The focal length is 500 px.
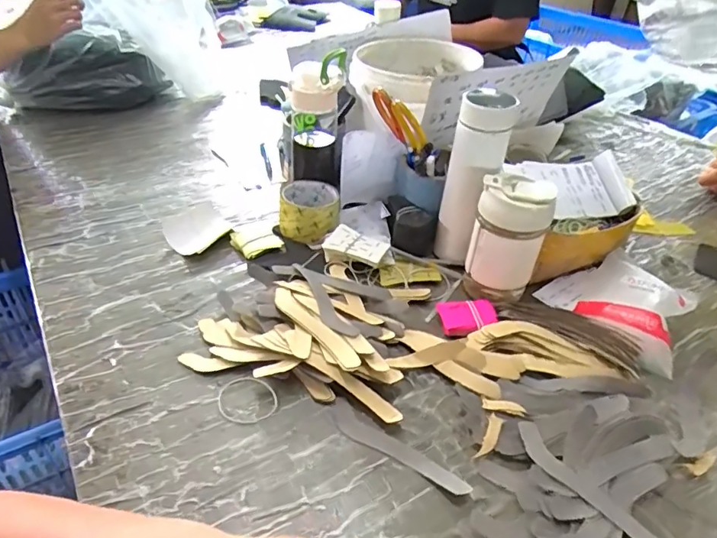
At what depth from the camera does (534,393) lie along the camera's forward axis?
533mm

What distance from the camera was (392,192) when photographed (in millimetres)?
763

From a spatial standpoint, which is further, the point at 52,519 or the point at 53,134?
the point at 53,134

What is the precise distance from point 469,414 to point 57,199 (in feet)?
2.414

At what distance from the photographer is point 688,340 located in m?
0.626

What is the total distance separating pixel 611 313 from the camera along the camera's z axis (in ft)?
2.034

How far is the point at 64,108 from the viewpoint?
1.111 metres

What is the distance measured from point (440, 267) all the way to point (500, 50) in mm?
998

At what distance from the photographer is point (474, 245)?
2.063 feet

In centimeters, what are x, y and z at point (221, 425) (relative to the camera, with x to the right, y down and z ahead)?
(-13.6, 15.4, 48.9)

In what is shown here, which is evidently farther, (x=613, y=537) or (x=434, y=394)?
(x=434, y=394)

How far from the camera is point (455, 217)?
2.262 feet

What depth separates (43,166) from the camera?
2.924 ft

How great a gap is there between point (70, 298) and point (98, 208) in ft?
0.747

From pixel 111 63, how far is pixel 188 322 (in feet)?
2.505

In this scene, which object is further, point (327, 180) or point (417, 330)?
point (327, 180)

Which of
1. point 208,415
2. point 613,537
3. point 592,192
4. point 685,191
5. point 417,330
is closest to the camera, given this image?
point 613,537

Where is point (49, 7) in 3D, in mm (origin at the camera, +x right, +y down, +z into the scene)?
(-629, -532, 982)

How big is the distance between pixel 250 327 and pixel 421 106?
40.6 centimetres

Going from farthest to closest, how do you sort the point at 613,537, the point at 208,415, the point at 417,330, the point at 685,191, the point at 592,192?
the point at 685,191 > the point at 592,192 > the point at 417,330 > the point at 208,415 > the point at 613,537

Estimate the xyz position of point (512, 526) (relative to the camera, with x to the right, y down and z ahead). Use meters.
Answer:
(0.126, 0.211, 0.424)

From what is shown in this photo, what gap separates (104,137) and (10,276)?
32.7 centimetres

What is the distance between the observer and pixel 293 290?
622mm
